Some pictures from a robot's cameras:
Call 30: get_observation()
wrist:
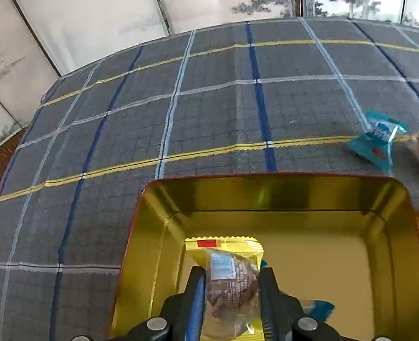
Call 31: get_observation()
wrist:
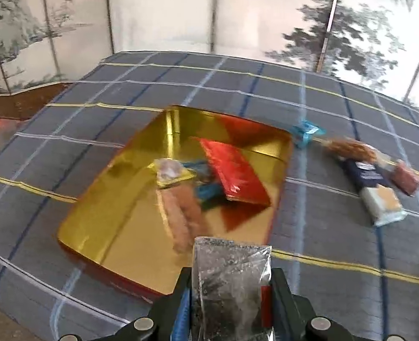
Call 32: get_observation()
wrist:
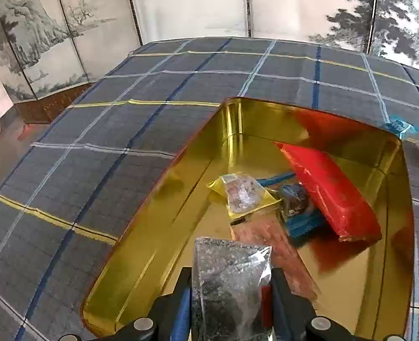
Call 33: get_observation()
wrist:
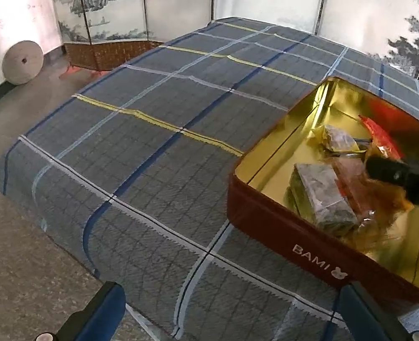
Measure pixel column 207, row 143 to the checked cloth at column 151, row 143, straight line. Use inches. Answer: about 2.4 inches
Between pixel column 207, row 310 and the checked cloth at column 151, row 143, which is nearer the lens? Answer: pixel column 207, row 310
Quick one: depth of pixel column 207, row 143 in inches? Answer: about 10.7 inches
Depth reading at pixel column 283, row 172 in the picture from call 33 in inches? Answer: about 9.5 inches
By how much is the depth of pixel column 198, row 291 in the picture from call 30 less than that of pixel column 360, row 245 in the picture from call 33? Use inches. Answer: 3.4 inches
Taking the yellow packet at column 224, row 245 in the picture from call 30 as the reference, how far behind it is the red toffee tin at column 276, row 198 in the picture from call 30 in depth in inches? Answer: about 2.4 inches
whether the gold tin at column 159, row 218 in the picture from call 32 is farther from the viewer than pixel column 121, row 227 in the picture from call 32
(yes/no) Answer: no
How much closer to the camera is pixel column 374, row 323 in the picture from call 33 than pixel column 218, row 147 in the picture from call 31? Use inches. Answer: 10.0 inches
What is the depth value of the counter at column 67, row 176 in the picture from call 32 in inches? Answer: about 11.4 inches
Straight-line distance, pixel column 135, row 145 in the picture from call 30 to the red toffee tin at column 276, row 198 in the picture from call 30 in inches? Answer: about 7.0 inches
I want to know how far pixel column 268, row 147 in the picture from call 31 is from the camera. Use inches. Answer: about 13.3 inches
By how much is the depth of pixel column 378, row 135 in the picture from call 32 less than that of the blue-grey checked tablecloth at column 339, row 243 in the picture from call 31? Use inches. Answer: 1.9 inches
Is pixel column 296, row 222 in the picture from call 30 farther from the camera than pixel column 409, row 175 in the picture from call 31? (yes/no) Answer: no
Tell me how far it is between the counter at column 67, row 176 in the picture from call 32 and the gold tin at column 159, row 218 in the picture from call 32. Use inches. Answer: about 6.8 inches
